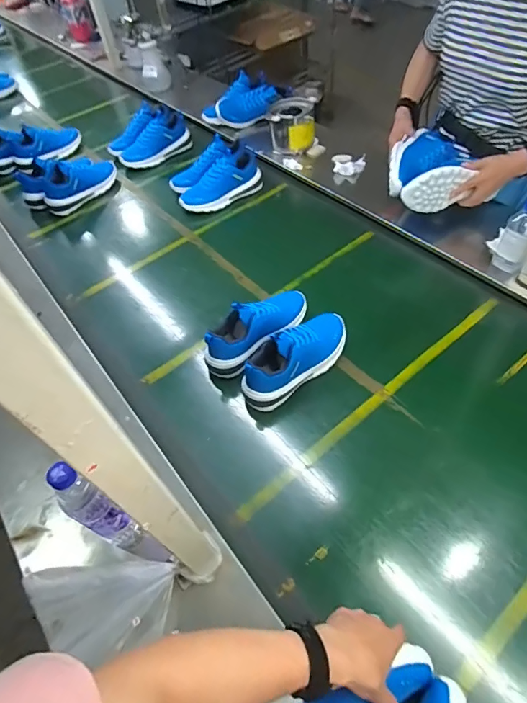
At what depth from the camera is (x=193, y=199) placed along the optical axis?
1233 mm

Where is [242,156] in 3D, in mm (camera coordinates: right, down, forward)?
(-62, -569, 1233)

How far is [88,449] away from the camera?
28.8 centimetres

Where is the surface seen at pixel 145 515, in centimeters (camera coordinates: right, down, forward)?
(-11.3, 15.7, 40.4)

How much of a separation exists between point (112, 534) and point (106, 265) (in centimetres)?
83.1

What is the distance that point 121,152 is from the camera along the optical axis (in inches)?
56.49

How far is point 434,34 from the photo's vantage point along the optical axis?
102.7cm

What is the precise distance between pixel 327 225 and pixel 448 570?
1.057m

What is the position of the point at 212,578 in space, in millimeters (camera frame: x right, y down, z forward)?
(-75, 329, 613)

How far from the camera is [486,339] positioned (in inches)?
43.42

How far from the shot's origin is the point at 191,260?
1110 mm

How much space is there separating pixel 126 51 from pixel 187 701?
8.133 ft

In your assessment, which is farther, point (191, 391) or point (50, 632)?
point (191, 391)

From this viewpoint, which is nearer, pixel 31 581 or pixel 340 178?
pixel 31 581

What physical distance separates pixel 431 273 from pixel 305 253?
1.594 ft

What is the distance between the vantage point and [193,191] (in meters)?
1.237

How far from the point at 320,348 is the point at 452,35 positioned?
823mm

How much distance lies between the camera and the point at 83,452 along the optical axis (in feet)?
0.938

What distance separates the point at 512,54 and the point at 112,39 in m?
1.864

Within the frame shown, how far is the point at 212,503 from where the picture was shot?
0.708 metres

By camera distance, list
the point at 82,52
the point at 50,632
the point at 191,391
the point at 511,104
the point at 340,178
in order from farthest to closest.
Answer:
the point at 82,52 → the point at 340,178 → the point at 511,104 → the point at 191,391 → the point at 50,632

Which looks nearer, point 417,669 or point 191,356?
point 417,669

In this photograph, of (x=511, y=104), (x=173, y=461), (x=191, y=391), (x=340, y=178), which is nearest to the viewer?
(x=173, y=461)
